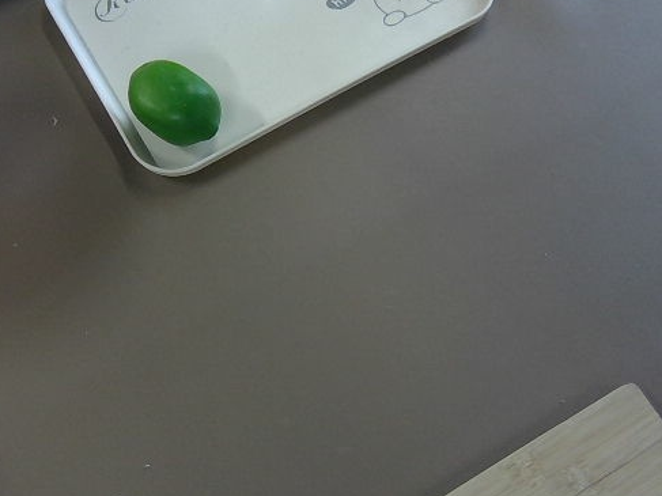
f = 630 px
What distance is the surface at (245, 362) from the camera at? 39.1 cm
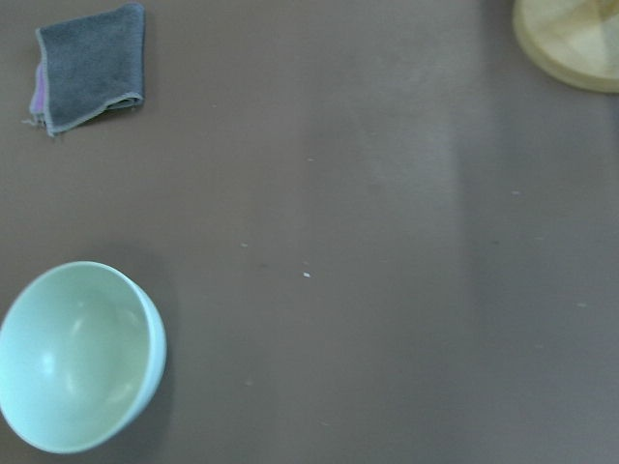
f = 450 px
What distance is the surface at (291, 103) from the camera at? 41.6 cm
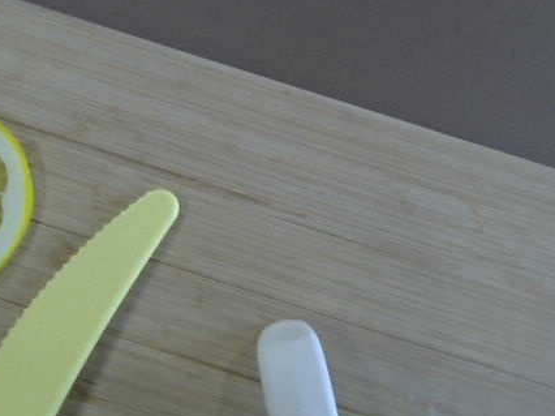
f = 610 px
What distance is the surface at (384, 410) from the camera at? 16.5 cm
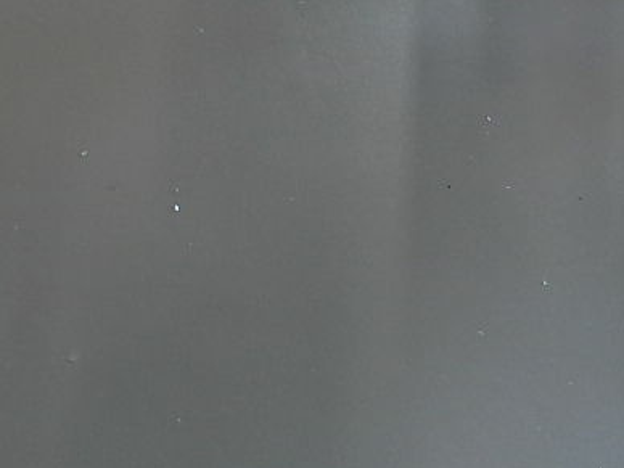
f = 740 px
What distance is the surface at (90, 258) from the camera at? 40.8 cm
